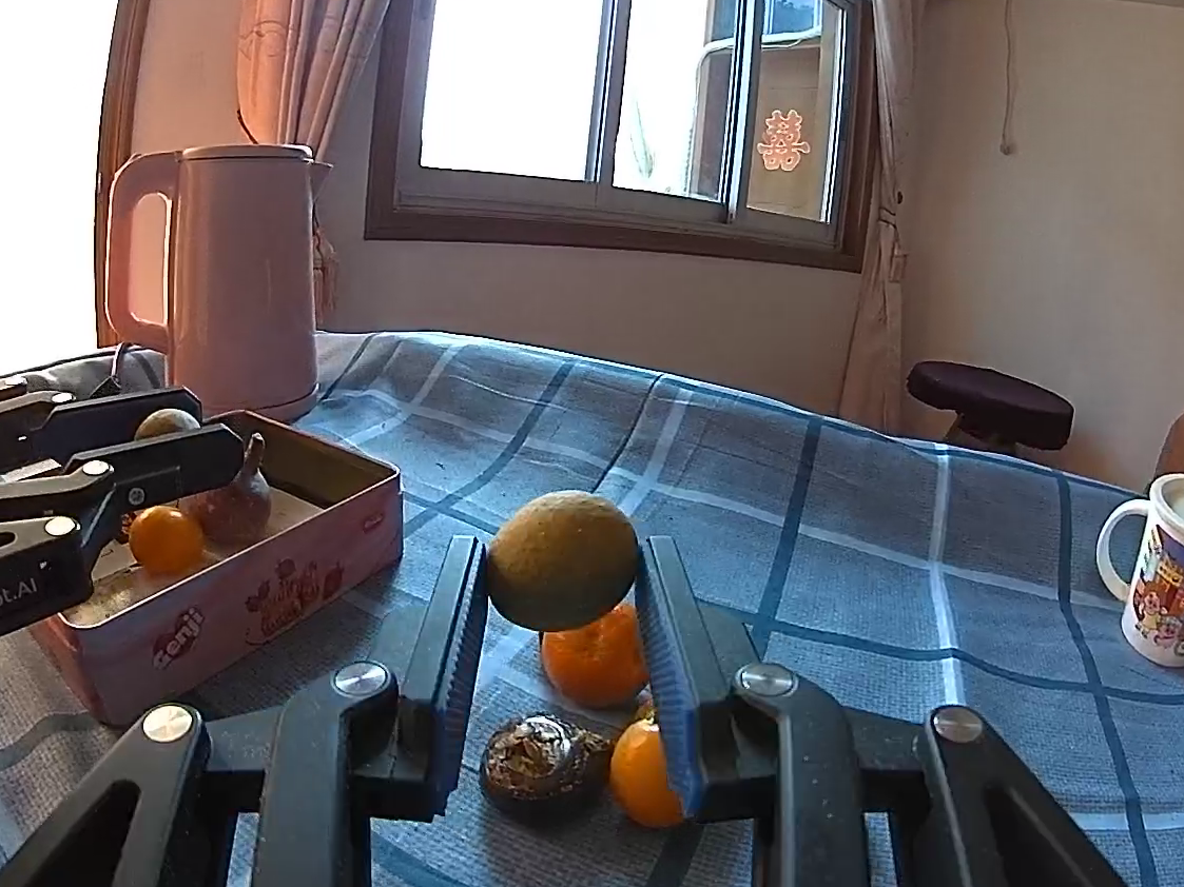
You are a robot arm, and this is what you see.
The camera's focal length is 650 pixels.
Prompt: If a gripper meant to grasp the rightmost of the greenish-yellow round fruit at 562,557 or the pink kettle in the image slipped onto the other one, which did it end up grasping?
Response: the pink kettle

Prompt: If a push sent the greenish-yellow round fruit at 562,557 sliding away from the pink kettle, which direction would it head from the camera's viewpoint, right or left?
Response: right

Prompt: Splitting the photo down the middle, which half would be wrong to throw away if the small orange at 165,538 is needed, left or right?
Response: left

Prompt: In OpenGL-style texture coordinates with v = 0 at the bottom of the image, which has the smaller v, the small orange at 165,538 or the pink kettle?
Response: the small orange

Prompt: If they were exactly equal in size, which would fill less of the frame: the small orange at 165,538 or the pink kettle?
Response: the pink kettle

